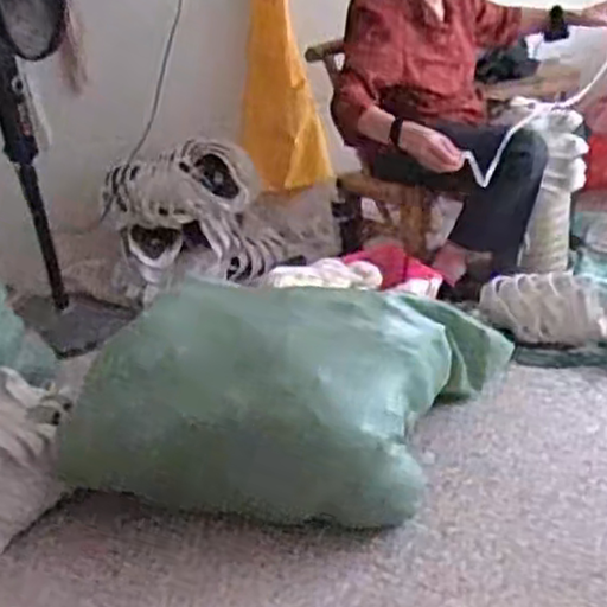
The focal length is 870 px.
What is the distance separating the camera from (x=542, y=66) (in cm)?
240.5

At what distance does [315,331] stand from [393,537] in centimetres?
37.6

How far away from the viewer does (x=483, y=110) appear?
2195 millimetres

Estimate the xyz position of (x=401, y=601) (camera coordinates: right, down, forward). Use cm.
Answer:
(15.1, 46.1, 132.8)

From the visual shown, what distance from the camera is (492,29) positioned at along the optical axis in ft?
7.524

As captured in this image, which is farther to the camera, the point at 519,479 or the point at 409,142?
the point at 409,142

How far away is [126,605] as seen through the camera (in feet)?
4.523

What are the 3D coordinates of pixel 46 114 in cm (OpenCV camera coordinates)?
(-63.9, -46.9, 219.9)

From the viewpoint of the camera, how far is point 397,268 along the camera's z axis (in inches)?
84.64

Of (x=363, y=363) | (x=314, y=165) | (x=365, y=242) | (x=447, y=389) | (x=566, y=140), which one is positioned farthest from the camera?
(x=314, y=165)

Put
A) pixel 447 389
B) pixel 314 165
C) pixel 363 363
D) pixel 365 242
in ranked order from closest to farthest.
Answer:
pixel 363 363
pixel 447 389
pixel 365 242
pixel 314 165

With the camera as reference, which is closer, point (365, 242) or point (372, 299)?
point (372, 299)

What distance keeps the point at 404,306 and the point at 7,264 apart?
1.108 metres

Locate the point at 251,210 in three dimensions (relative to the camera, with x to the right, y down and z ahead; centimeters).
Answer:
(-13.4, -23.9, 227.3)

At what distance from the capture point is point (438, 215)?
215.6 cm

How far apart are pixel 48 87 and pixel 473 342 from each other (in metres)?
1.242

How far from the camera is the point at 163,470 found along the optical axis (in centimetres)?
152.6

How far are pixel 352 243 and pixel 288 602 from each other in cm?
116.0

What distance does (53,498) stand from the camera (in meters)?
1.589

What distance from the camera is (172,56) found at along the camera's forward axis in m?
2.288

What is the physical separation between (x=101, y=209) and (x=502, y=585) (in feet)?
4.743

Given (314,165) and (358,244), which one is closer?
(358,244)

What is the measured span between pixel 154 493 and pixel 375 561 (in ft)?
1.338
